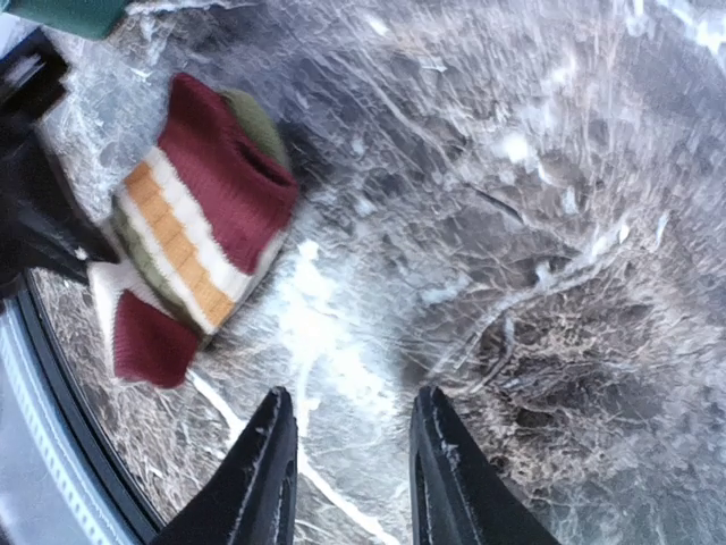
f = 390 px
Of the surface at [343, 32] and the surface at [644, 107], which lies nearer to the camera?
the surface at [644, 107]
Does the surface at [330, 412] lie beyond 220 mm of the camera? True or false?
false
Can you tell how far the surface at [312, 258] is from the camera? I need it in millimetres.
135 mm
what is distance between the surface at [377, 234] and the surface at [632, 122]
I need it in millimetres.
92 mm
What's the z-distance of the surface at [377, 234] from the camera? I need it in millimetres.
126 mm
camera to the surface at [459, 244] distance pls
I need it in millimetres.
115 mm
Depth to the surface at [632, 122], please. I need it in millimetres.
93 mm
